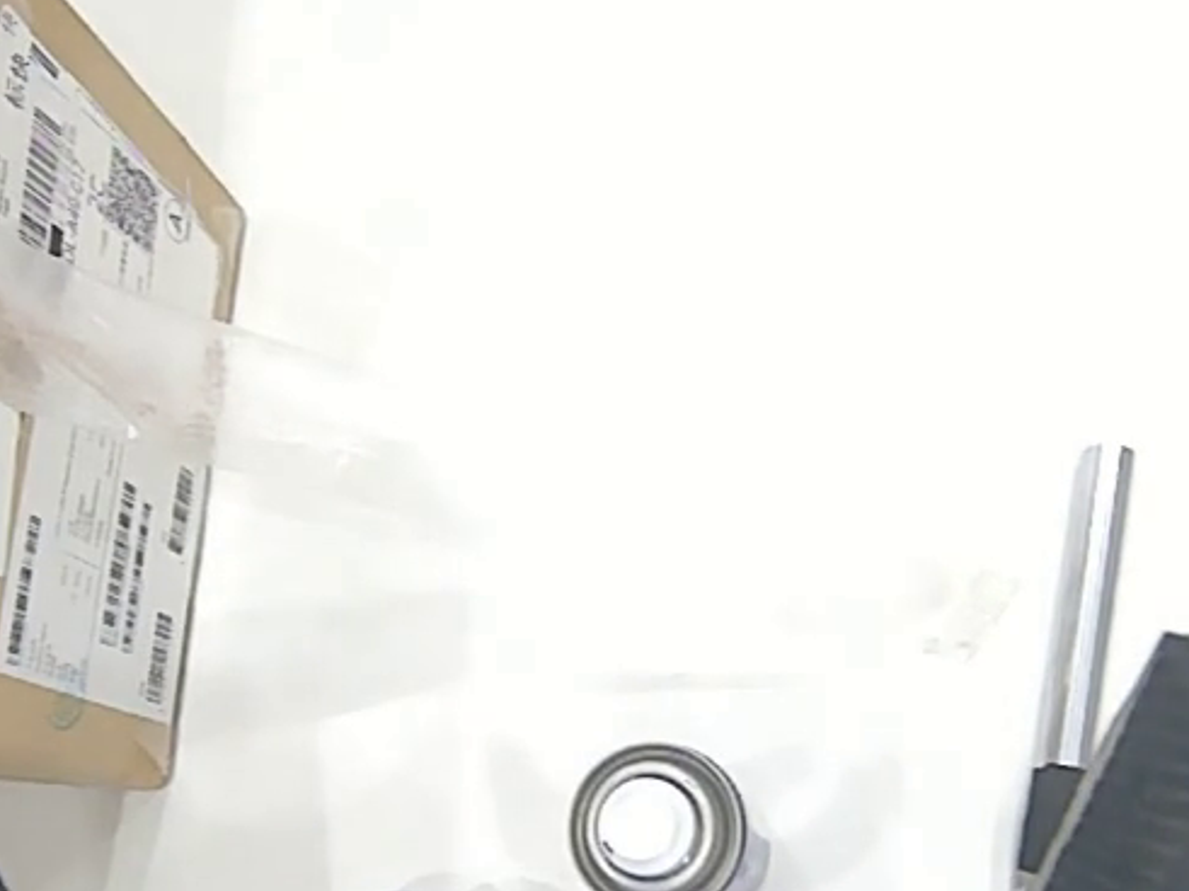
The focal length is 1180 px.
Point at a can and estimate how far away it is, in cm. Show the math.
Pixel: (657, 819)
Endpoints: (575, 860), (741, 804)
Apparent size = sqrt((741 - 575)^2 + (860 - 804)^2) = 175 px
Actual size: about 4.2 cm
Distance from the camera = focal length * actual size / apparent size = 1180 * 4.2 / 175 = 28.3 cm
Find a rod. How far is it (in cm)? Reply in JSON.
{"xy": [1081, 601], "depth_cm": 36.2}
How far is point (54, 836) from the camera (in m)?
0.437
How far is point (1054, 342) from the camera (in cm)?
38.2
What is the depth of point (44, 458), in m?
0.347
